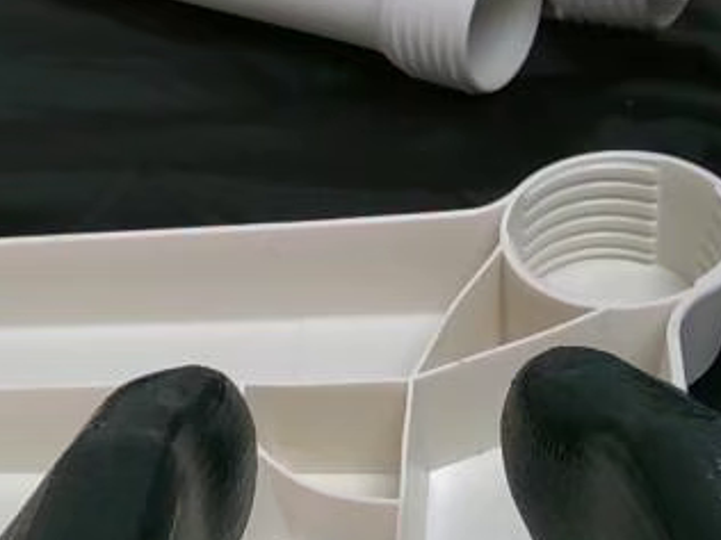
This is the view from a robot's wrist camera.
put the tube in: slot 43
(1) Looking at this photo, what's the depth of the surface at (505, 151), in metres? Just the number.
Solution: 0.308
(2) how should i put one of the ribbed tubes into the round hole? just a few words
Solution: line it up straight, then twist gently
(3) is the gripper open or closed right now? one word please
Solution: open
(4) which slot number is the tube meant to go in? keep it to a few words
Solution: slot 43
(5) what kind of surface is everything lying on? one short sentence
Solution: the things are lying on a dark, black sheet-like surface.
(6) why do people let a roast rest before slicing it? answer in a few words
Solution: so it keeps its juices
